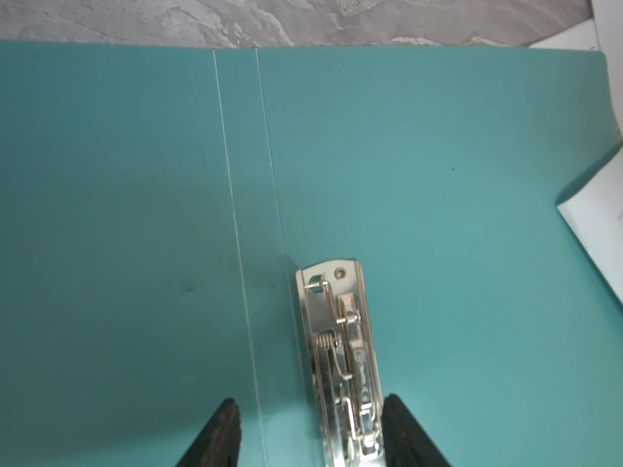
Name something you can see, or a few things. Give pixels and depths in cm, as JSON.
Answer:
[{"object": "silver clip", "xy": [337, 338], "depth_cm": 11.2}]

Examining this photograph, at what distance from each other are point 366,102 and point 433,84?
0.044m

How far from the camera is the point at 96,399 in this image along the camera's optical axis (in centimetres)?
10.8

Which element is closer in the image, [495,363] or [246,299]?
[246,299]

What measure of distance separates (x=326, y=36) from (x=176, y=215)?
117 millimetres

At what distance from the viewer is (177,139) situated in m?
0.130

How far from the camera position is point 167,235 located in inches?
4.84

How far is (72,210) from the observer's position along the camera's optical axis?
0.117 m

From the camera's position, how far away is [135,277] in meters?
0.118

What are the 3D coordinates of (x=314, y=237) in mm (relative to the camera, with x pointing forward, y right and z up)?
(137, 1, -2)

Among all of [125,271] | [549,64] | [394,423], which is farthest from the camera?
[549,64]

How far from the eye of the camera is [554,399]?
153 mm

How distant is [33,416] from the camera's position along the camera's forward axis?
0.103m

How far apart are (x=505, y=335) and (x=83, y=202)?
207 millimetres

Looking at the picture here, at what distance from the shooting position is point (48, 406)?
10.4 centimetres

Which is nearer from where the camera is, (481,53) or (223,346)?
(223,346)

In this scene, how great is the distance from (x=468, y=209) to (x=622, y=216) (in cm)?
11.4

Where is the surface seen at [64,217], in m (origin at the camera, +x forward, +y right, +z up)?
(0.116, -0.098, 0.006)
